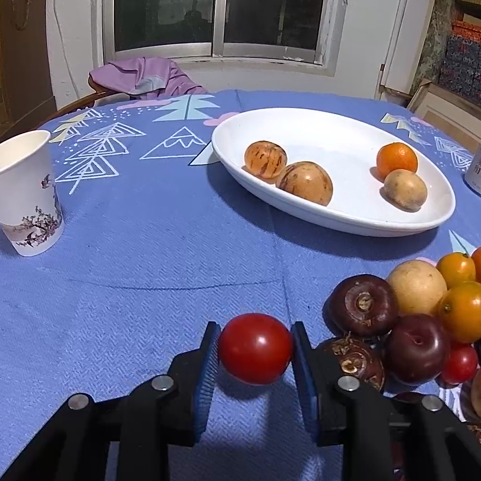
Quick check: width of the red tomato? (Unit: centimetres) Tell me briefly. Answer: Width-wise, the red tomato comes in at 2.9 centimetres.
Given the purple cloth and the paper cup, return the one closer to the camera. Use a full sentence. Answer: Depth-wise, of the purple cloth and the paper cup, the nearer is the paper cup.
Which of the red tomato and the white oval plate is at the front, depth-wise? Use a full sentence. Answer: Depth-wise, of the red tomato and the white oval plate, the nearer is the red tomato.
